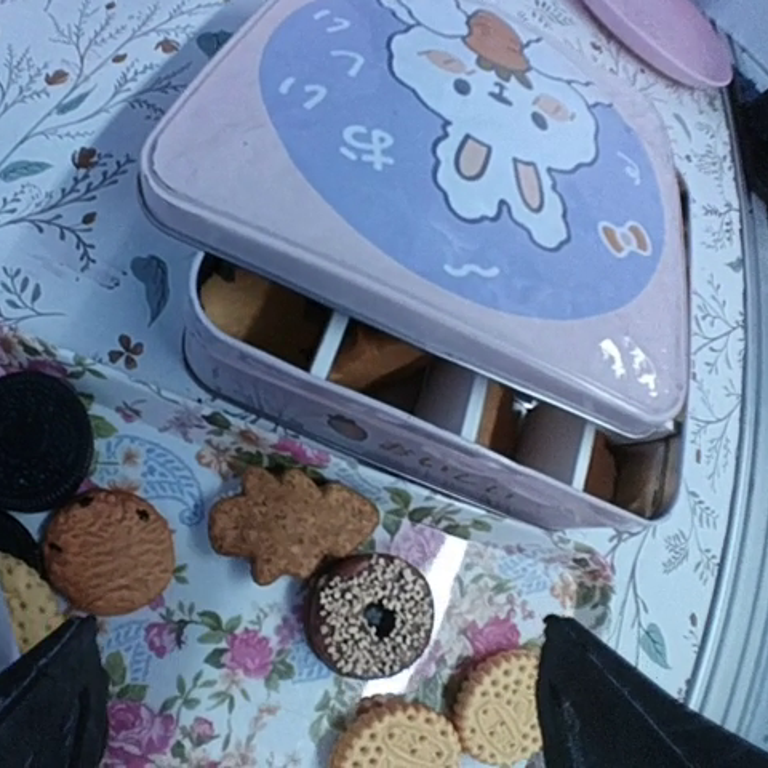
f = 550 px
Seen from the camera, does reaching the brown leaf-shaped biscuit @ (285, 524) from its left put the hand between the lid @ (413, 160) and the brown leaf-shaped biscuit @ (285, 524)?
no
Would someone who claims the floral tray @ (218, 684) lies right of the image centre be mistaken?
yes
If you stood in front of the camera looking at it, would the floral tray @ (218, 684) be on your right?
yes
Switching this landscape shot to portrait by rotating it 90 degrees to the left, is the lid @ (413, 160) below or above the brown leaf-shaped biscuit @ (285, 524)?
above
